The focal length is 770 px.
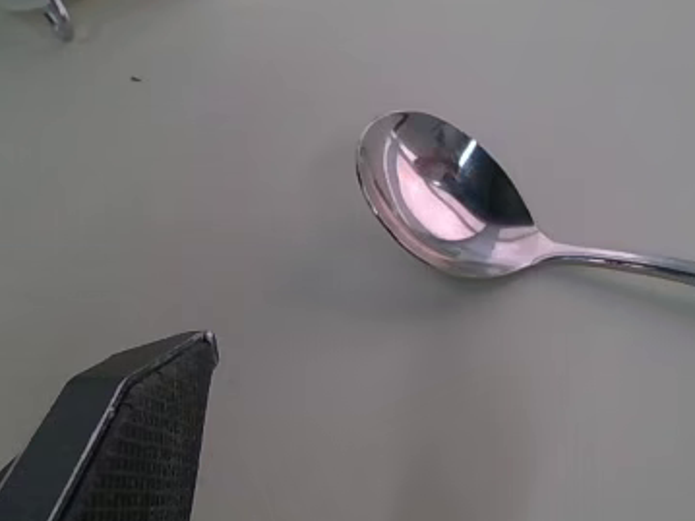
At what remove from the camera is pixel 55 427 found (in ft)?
0.230

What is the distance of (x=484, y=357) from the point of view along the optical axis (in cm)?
15.9

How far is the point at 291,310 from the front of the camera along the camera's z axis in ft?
0.557

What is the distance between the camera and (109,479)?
68 mm

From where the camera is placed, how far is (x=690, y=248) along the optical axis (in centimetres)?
17.1

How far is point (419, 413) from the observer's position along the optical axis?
0.498 feet

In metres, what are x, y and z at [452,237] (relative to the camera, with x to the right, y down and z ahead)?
(0.024, -0.005, 0.175)

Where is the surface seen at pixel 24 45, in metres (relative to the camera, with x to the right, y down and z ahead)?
(-0.107, -0.071, 0.256)

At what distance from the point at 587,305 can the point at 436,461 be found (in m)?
0.049

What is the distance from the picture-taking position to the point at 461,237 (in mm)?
176

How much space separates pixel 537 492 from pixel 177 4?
0.206 meters

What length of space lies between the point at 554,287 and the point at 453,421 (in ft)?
0.132

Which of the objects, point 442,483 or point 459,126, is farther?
point 459,126

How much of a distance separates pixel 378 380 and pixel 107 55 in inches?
6.07

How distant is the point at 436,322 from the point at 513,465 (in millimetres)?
36

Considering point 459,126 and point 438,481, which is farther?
point 459,126

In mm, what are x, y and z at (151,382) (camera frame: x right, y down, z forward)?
(-21, 13, 81)

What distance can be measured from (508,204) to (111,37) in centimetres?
15.0

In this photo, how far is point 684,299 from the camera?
6.38 inches

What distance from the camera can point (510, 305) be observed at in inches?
6.56
